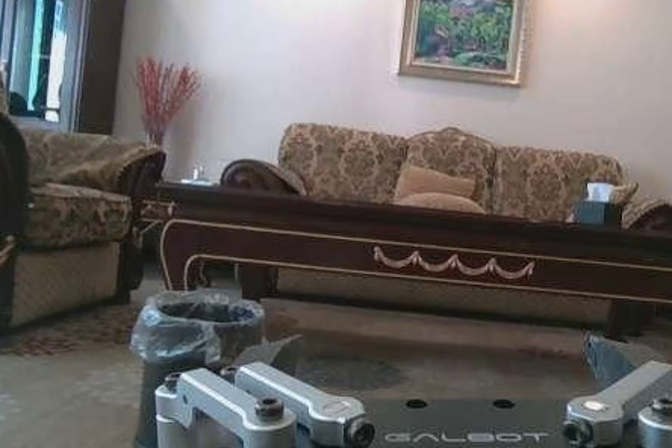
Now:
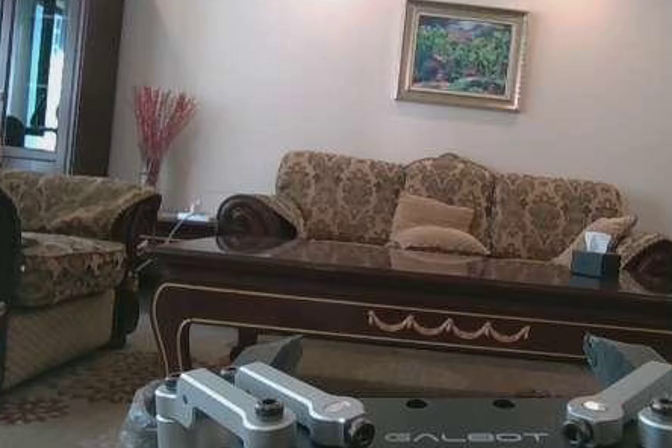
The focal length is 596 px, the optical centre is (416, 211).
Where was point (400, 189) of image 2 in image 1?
[402, 161]
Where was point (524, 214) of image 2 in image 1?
[525, 185]
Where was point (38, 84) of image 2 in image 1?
[41, 55]
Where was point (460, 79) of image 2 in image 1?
[462, 54]
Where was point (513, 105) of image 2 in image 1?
[514, 79]
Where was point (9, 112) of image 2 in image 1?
[12, 88]
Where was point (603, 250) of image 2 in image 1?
[605, 199]
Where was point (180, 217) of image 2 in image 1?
[184, 182]
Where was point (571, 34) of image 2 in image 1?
[572, 9]
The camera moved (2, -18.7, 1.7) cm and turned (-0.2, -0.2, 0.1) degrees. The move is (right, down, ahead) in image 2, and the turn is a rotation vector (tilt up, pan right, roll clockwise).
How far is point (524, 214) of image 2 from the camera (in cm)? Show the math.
In image 1: (525, 185)
Lens distortion: small
With the camera's turn undone = (525, 185) rotated by (0.2, 0.2, -0.1) degrees = (527, 183)
Disparity in y = 183 - 214 = -31 px
Pixels from centre = 183 - 211 = -28 px
Depth = (focal length * move down - pixels from centre * move ahead) / disparity = (596 * (-18.7) - (-28) * 1.7) / (-31) = (-11145.2 - (-47.6)) / (-31) = -11097.6 / (-31) = 358.0 cm
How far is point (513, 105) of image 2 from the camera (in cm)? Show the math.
In image 1: (514, 79)
Lens distortion: small
With the camera's turn undone = (514, 79) rotated by (0.2, 0.2, -0.1) degrees = (516, 77)
Disparity in y = 77 - 105 = -28 px
Pixels from centre = 77 - 211 = -134 px
Depth = (focal length * move down - pixels from centre * move ahead) / disparity = (596 * (-18.7) - (-134) * 1.7) / (-28) = (-11145.2 - (-227.8)) / (-28) = -10917.4 / (-28) = 389.9 cm
